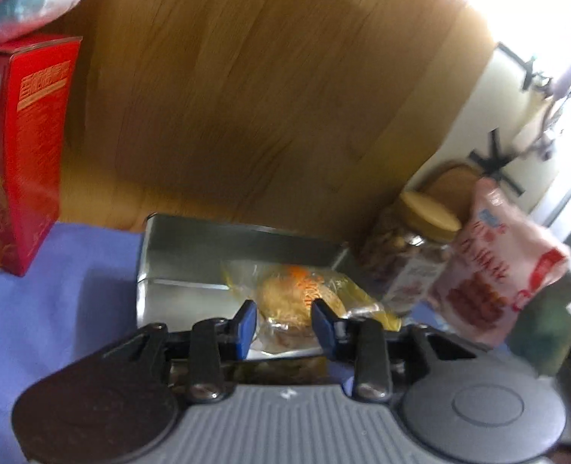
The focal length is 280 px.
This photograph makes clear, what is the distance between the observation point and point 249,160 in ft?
0.96

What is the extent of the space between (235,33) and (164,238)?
0.19 metres

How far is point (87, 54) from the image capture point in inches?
6.71

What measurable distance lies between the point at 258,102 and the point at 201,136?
0.07 m

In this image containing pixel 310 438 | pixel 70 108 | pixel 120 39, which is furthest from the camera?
pixel 70 108

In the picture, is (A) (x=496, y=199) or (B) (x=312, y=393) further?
(A) (x=496, y=199)

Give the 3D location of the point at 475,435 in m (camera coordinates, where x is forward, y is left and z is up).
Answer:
(0.037, -0.040, -0.042)

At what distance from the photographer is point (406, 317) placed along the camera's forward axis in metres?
0.37

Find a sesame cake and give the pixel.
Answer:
(293, 299)

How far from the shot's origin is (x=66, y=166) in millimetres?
231

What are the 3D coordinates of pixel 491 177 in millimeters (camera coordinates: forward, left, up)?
(367, -338, 93)

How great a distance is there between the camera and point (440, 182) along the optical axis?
35.8 cm

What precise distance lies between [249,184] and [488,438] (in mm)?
308

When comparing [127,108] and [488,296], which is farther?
[488,296]

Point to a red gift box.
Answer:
[19,158]

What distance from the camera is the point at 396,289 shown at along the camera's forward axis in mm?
334

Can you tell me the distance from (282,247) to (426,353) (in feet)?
0.68

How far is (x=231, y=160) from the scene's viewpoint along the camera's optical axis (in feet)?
0.95

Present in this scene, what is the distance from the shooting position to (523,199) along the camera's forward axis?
443 millimetres

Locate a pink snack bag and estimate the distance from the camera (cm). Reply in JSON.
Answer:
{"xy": [490, 268], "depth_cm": 35.3}
